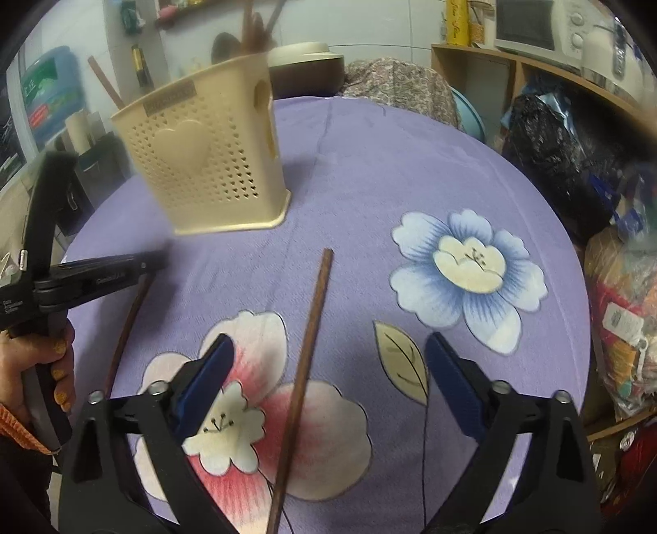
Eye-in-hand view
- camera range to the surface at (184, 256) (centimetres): 21.9
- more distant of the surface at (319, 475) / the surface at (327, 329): surface at (327, 329)
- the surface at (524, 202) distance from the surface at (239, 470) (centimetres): 35.6
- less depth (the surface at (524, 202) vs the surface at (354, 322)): surface at (354, 322)
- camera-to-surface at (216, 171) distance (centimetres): 18.4
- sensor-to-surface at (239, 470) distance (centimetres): 10.1
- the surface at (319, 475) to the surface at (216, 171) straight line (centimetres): 22.5
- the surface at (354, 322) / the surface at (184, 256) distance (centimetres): 17.5
